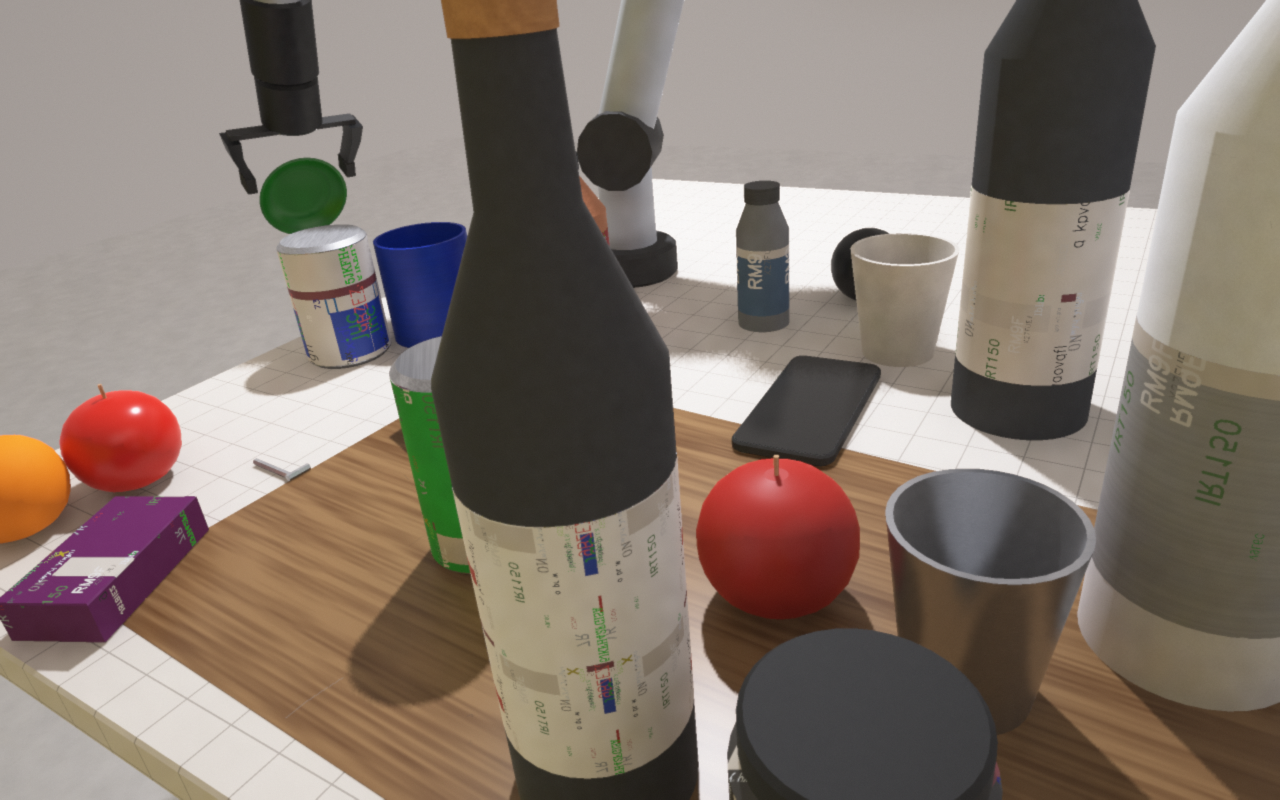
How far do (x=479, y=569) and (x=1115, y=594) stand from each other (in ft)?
0.90

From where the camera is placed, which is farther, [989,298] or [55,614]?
[989,298]

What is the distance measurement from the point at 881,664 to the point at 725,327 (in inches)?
20.88

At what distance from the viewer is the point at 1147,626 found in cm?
36.0

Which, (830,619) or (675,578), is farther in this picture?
(830,619)

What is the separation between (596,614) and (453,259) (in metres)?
0.54

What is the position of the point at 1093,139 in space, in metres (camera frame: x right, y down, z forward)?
(0.248, -0.142, 0.469)

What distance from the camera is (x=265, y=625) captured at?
0.46 m

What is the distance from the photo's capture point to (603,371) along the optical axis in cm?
24.4

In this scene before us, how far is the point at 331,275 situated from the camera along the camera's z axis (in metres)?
0.71

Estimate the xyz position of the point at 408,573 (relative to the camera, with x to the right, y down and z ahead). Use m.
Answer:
(-0.131, 0.098, 0.486)

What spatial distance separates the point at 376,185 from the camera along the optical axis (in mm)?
5103

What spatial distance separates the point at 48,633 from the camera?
455 mm

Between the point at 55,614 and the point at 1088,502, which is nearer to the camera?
the point at 55,614

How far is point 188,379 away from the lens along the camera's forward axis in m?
2.75

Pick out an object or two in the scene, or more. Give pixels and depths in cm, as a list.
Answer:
- hex key [282,471]: 59.0 cm

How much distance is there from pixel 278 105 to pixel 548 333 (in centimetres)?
73.3

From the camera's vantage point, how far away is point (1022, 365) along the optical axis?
0.54 meters
